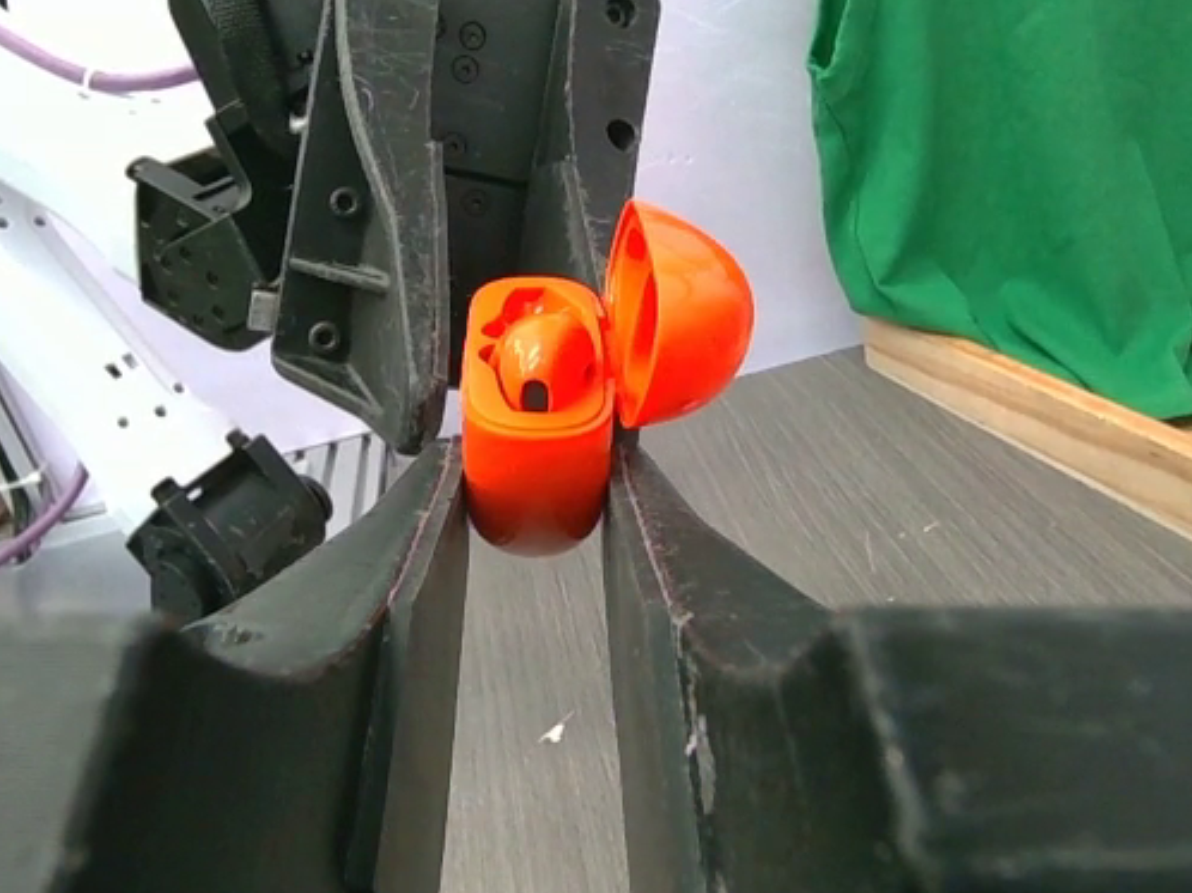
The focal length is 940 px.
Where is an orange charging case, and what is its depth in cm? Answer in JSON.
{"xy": [566, 365], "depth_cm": 12.3}
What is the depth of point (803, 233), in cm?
78.8
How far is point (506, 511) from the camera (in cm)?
12.7
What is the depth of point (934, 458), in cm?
59.6
